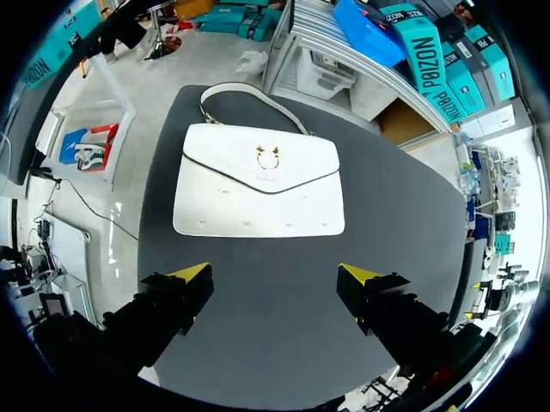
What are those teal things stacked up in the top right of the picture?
They are boxes, at least one of which has POIZON printed on it.
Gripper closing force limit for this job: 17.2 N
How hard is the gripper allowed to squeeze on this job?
The closing force limit is 17.2 N.
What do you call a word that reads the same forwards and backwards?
It is called a palindrome.
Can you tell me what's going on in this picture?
A white handbag with a top handle lies on a dark grey table between two black grippers with yellow tips, in a cluttered room with teal boxes around.
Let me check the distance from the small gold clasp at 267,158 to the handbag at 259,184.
0.032 meters
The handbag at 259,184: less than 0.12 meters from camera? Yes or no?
no
